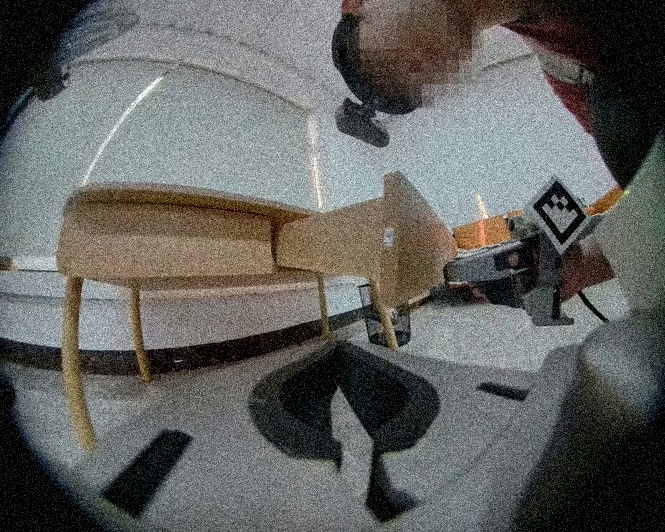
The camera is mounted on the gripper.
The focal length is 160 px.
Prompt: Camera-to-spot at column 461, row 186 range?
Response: It's about 1350 millimetres away.

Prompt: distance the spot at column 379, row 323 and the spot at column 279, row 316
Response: approx 471 millimetres

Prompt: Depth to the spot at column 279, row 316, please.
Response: Estimated at 724 millimetres.

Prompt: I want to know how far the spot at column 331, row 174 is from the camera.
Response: That's 1295 millimetres.

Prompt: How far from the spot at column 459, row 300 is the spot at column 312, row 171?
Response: Close to 1796 millimetres.

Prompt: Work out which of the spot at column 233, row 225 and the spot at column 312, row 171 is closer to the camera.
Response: the spot at column 233, row 225

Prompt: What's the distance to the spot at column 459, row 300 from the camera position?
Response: The spot at column 459, row 300 sits about 1092 millimetres away.

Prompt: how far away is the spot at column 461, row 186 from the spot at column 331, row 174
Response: approx 1450 millimetres

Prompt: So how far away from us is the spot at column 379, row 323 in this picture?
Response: Estimated at 596 millimetres.

